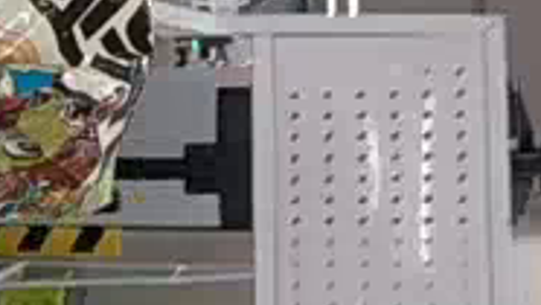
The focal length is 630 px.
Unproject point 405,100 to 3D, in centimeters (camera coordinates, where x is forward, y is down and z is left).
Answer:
(49.5, -4.1, -10.2)

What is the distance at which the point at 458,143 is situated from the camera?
1.637ft

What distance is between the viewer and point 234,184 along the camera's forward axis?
4.641 ft

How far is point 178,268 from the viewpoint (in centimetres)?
212.5

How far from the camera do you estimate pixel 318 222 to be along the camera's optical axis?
1.633 ft

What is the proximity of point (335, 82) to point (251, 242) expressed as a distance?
5.701ft

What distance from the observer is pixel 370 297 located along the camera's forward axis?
0.503 meters

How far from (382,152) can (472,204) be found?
0.078 m

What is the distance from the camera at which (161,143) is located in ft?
6.903

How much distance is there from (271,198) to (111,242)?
5.827 ft

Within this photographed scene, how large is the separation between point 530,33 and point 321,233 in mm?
3289

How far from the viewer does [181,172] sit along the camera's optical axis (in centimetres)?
138.4

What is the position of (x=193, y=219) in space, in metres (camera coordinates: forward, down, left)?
(2.149, 0.223, 0.265)

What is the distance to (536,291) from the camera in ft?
7.213

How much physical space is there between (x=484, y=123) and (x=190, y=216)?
5.642ft

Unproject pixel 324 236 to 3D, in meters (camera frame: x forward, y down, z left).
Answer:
(0.498, 0.063, -0.039)

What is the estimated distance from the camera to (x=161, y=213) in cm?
214.1

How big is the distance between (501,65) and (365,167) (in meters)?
0.129
